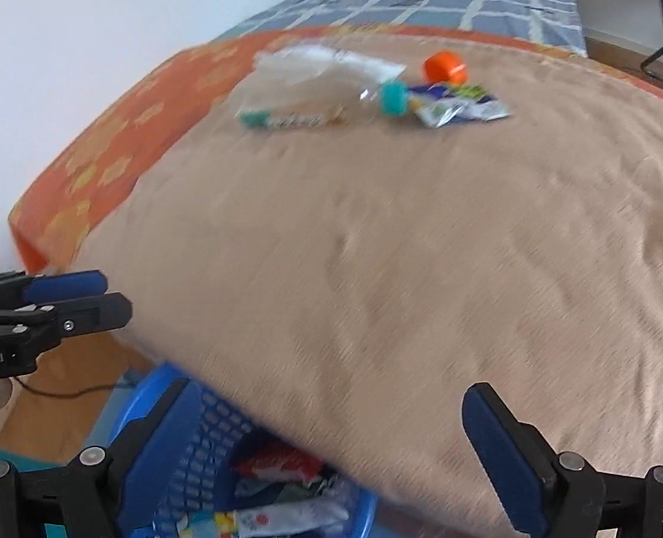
Can you tell how far the spot at pixel (390, 261) is from the camera?
[A] 12.4 centimeters
[B] 6.0 centimeters
[C] 52.5 centimeters
[D] 25.5 centimeters
D
Could you estimate how far the spot at pixel (425, 412) is from the camera?
[A] 28.3 centimeters
[B] 9.3 centimeters
[C] 13.4 centimeters
[D] 19.5 centimeters
D
Which one is closer up, the spot at pixel (588, 106) or the spot at pixel (545, 444)?
[A] the spot at pixel (588, 106)
[B] the spot at pixel (545, 444)
B
please estimate depth for the spot at pixel (131, 295)
[A] 42.6 centimeters
[B] 30.1 centimeters
B
Distance of the spot at pixel (152, 505) from camera < 10 centimeters?
[A] No
[B] Yes
B
how far away is the spot at pixel (582, 238) from the camera in this shot
[A] 23.1 centimeters
[B] 12.4 centimeters
A
how far apart the spot at pixel (545, 444) and the spot at pixel (588, 106)
[A] 70.3 centimeters
[B] 121.0 centimeters
[C] 40.8 centimeters
C
Judging from the image, how far is the spot at pixel (390, 261) from the spot at pixel (425, 412)?
[A] 49.6 centimeters
[B] 23.0 centimeters
[C] 10.6 centimeters
[D] 4.9 centimeters
C
